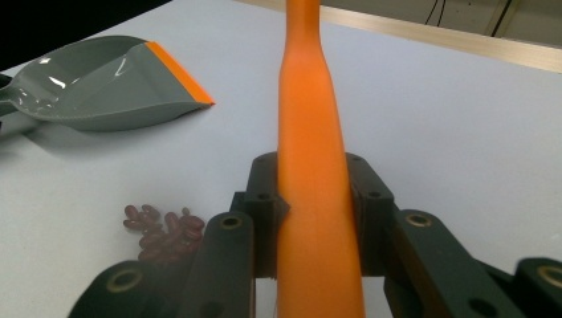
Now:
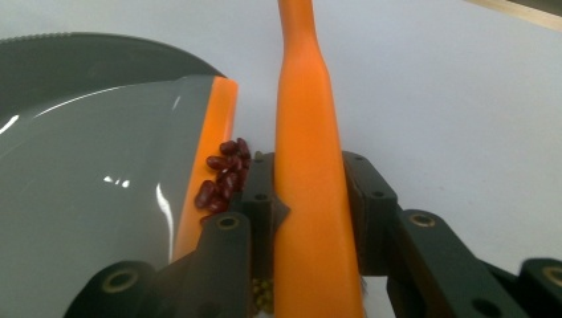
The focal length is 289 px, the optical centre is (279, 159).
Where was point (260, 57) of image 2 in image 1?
[215, 118]
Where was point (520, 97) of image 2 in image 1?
[452, 132]
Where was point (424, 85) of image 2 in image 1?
[360, 129]
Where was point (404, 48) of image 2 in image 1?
[348, 95]
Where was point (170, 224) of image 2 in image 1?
hidden
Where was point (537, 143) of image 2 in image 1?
[461, 177]
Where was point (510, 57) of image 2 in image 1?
[450, 93]
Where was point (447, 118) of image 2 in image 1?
[376, 160]
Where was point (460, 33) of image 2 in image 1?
[404, 74]
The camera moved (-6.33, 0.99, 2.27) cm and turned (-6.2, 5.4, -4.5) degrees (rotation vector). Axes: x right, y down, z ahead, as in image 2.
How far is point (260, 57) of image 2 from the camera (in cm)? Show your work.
Match in image 1: (215, 118)
Lens distortion: small
Without the rotation = (215, 118) rotated by (6.2, -5.4, 4.5) degrees = (189, 78)
Disparity in x = 189 − 260 = -71 px
Pixels from centre = 189 − 279 = -90 px
Depth = (focal length × move right − pixels from centre × move ahead) / disparity = (289 × (-6.33) − (-90) × 2.27) / (-71) = (-1829.37 − (-204.3)) / (-71) = -1625.07 / (-71) = 22.9 cm
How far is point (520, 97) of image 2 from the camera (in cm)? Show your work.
Match in image 1: (452, 132)
Lens distortion: small
Without the rotation = (452, 132) rotated by (6.2, -5.4, 4.5) degrees = (422, 114)
Disparity in x = 422 − 520 = -98 px
Pixels from centre = 422 − 279 = 143 px
Depth = (focal length × move right − pixels from centre × move ahead) / disparity = (289 × (-6.33) − 143 × 2.27) / (-98) = (-1829.37 − 324.61) / (-98) = -2153.98 / (-98) = 22.0 cm
